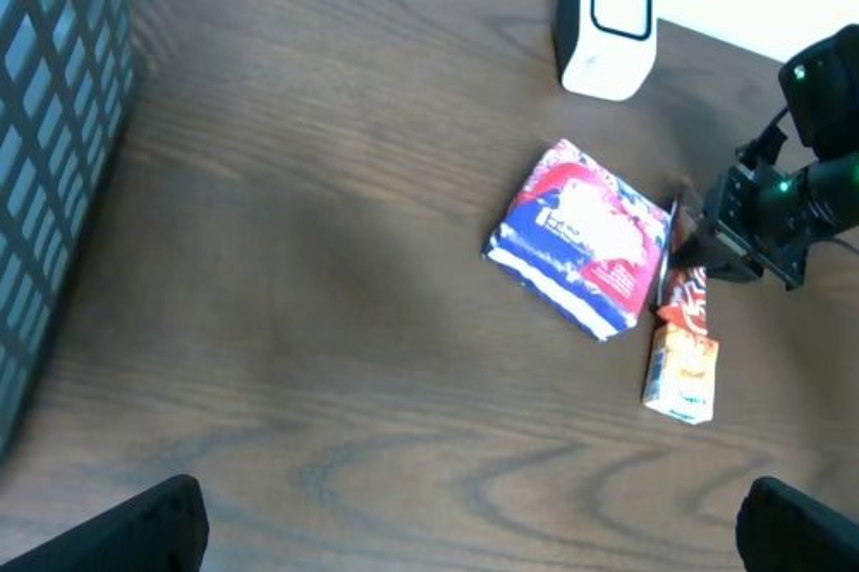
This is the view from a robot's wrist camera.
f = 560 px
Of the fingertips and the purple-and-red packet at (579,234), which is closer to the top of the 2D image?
The purple-and-red packet at (579,234) is closer to the top edge than the fingertips.
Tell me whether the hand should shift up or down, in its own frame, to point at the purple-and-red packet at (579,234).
The gripper should go down.
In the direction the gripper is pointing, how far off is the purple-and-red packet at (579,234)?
Around 14.7 inches forward.
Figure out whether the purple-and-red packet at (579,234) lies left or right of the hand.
I'm going with right.
